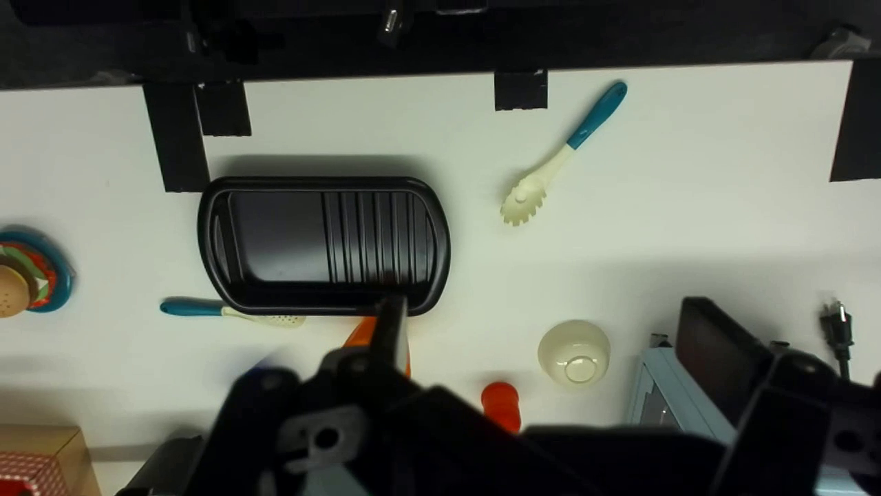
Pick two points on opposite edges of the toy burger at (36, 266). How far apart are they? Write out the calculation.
True span ≈ 8.8 cm
Opposite edges: (36, 234), (36, 311)
Span in the image = 311 - 234 = 77 px
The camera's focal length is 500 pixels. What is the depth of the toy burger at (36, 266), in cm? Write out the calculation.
Distance = focal length · true span / span in the image = 500 · 8.8 / 77 = 57.1 cm
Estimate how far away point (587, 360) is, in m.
0.548
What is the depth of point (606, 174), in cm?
50.5
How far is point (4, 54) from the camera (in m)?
1.031
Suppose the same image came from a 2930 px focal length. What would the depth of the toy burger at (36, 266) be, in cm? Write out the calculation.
Distance = focal length · true span / span in the image = 2930 · 8.8 / 77 = 334.9 cm
